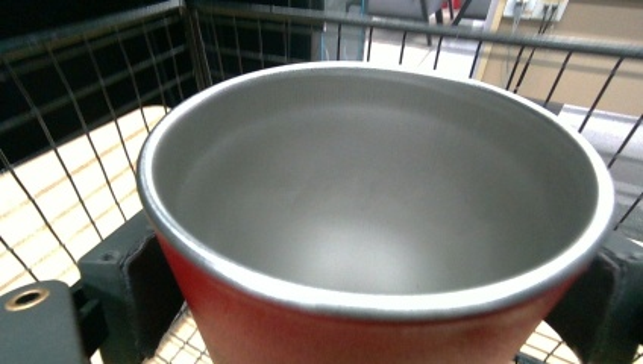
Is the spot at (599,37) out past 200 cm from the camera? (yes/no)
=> No.
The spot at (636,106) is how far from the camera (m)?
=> Estimated at 1.096 m.
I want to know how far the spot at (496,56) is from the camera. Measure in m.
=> Roughly 1.164 m.
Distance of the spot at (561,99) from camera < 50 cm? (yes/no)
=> No.
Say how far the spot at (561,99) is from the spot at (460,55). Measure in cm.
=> Looks like 146.4 cm.
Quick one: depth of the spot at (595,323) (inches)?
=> Approximately 2.6 in.
